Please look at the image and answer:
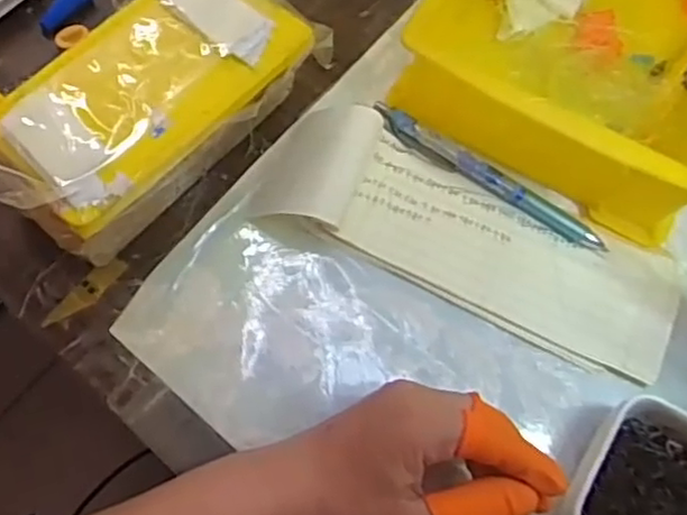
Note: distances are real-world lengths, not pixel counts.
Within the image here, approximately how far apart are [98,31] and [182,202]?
10.6cm

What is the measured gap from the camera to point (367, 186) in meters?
0.42

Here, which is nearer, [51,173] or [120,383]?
[51,173]

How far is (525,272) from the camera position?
414 mm

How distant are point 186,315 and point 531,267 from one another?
188mm

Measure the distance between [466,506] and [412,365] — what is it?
0.325 feet

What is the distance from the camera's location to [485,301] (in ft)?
1.32

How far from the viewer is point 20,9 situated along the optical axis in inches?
17.76

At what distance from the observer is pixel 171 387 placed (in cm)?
36.9

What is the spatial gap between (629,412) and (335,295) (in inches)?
5.85

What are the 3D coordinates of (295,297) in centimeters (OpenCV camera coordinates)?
(-2.7, 2.2, 39.6)

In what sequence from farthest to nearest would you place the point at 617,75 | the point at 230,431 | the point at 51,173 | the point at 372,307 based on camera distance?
the point at 617,75, the point at 372,307, the point at 230,431, the point at 51,173

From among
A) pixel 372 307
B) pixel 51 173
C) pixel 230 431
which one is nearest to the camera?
pixel 51 173

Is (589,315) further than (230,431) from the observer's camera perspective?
Yes

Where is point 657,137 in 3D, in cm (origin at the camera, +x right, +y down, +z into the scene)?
(17.5, -6.9, 44.2)

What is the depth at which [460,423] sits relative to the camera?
0.31 metres

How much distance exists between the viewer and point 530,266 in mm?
416

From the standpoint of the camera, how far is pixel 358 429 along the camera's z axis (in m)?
0.32

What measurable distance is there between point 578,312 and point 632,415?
0.06 metres

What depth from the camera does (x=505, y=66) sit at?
45.5 centimetres

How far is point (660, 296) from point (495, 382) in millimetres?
99

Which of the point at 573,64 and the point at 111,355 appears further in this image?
the point at 573,64

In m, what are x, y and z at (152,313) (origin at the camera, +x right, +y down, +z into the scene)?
(-0.103, 0.030, 0.382)
